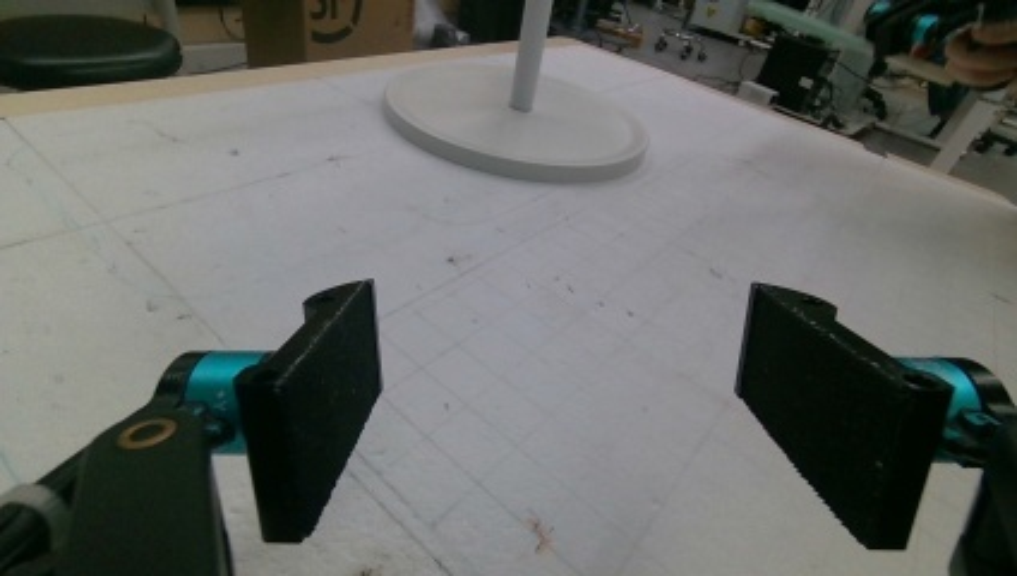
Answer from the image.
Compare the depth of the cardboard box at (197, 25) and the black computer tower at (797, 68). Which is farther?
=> the black computer tower
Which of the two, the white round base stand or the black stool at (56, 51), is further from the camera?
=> the black stool
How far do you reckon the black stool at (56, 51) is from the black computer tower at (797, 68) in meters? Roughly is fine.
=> 2.95 meters
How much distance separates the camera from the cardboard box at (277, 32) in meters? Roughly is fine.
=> 1.54 meters
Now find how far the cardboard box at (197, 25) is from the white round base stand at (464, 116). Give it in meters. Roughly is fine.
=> 2.28 meters
